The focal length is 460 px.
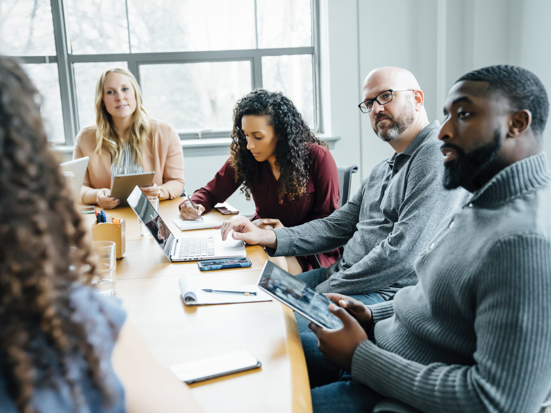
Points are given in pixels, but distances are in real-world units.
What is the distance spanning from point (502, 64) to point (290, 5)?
5.41ft

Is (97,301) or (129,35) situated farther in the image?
(129,35)

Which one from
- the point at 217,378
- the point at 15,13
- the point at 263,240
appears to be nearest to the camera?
the point at 217,378

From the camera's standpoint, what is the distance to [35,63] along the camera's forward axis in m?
3.58

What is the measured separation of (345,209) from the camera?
181cm

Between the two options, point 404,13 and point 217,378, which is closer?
point 217,378

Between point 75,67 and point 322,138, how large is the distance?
2.04m

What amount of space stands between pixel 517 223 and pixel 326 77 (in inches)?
122

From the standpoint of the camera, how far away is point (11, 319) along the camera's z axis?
0.42 meters

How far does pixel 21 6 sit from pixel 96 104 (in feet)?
4.76

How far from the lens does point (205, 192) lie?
228 cm

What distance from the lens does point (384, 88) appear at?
5.36ft

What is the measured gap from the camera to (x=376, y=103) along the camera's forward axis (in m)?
1.65

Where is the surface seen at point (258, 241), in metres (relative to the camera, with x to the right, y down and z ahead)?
(-0.06, 0.12, 1.61)

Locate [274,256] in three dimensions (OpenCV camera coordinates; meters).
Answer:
(0.00, 0.19, 1.70)

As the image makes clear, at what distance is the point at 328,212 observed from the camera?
207cm

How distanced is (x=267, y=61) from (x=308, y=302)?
3.04 metres

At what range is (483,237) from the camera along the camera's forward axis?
2.66ft

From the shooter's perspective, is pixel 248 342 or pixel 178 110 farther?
pixel 178 110

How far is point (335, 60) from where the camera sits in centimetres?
352

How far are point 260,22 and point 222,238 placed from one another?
2.57 m

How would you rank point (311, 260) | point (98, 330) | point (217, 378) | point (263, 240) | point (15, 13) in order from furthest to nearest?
point (15, 13) → point (311, 260) → point (263, 240) → point (217, 378) → point (98, 330)

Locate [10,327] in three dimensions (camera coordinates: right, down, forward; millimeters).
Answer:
(-242, 111, 418)
